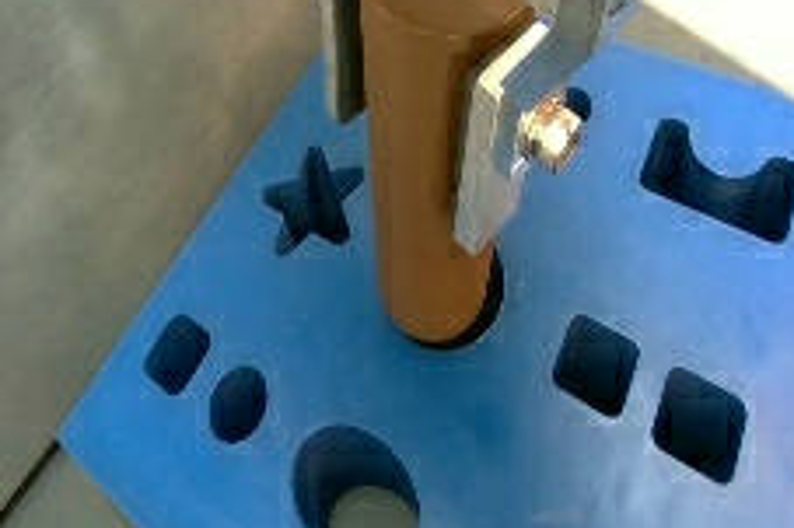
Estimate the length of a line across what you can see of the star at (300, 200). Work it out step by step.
Physical size ≈ 3.7 cm
Endpoints: (272, 206), (351, 190)
Size in the image = sqrt((351 - 272)^2 + (206 - 190)^2) = 81 px
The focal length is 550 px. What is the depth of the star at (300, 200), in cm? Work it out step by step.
Depth = focal length * physical size / size in the image = 550 * 3.7 / 81 = 25.1 cm
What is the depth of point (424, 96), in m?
0.13
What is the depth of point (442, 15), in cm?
12.1
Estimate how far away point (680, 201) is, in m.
0.23
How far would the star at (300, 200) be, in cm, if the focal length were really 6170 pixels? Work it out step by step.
Depth = focal length * physical size / size in the image = 6170 * 3.7 / 81 = 281.8 cm
